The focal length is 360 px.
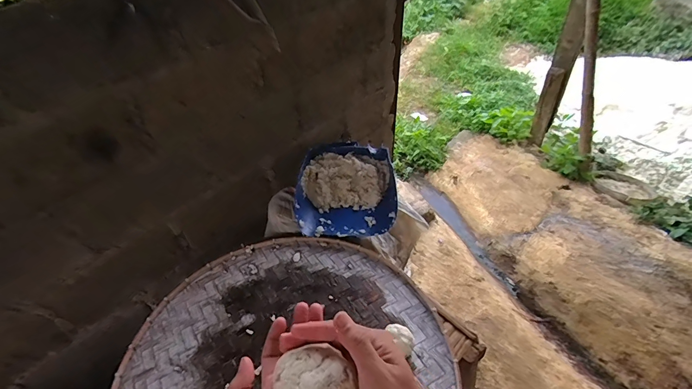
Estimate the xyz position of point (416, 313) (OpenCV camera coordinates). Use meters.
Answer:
(0.170, 0.287, 0.858)

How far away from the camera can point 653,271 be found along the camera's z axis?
1.523 metres

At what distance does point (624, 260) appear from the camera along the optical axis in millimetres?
1575

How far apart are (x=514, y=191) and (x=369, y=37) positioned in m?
1.257

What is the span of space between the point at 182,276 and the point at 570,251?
161.6cm

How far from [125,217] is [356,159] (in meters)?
0.635

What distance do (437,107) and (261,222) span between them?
1.897m

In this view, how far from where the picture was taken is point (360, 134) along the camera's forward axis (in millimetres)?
1358

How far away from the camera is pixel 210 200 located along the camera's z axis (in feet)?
3.246

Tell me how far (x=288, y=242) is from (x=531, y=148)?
1708 mm

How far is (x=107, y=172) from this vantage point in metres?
0.764

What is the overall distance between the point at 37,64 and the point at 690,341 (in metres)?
2.071

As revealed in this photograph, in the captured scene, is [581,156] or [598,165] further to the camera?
[598,165]

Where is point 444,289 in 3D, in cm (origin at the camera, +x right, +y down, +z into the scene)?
(43.1, 41.5, 156.3)

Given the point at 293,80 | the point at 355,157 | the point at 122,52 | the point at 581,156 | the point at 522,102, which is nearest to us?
the point at 122,52

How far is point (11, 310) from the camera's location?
73.9cm

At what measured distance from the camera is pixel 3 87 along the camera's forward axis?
0.573 meters

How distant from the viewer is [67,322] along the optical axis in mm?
853

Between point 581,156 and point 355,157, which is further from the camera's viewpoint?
point 581,156

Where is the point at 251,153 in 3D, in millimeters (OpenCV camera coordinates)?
(-272, -119, 1027)

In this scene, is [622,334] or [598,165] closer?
[622,334]

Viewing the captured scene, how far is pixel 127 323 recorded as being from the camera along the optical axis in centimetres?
98.1

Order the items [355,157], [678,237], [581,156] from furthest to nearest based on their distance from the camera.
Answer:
[581,156] → [678,237] → [355,157]
